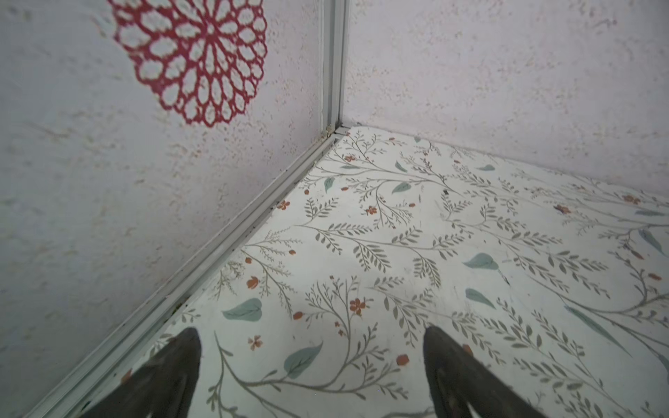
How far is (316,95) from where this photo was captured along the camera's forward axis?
41.2 cm

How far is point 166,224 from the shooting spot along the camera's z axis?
9.59 inches

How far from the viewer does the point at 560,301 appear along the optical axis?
19.6 centimetres

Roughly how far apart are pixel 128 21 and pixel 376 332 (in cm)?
28.6

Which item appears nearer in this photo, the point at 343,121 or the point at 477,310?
the point at 477,310

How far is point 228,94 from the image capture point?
26.0 centimetres

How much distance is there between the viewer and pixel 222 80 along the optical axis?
0.249 meters

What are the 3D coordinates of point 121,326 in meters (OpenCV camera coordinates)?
(-0.190, 0.110, 0.229)

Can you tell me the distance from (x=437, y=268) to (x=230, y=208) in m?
0.253

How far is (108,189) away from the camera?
0.626 ft

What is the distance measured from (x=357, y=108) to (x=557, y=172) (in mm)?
310

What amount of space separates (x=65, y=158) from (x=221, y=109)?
13.7 centimetres

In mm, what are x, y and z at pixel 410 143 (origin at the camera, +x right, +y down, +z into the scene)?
(155, -98, 379)

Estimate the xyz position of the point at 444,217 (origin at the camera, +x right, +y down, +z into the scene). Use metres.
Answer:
(0.148, 0.011, 0.265)

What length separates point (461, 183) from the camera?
305 millimetres

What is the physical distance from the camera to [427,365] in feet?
0.296

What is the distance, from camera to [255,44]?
270 millimetres

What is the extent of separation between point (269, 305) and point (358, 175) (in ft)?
0.655

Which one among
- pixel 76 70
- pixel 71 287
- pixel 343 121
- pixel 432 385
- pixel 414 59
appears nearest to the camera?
pixel 432 385

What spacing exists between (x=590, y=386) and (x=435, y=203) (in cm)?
17.4

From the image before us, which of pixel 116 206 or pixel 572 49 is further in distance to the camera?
pixel 572 49

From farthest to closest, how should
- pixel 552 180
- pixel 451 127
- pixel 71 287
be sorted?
pixel 451 127 → pixel 552 180 → pixel 71 287

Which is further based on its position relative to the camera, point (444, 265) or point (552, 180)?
point (552, 180)
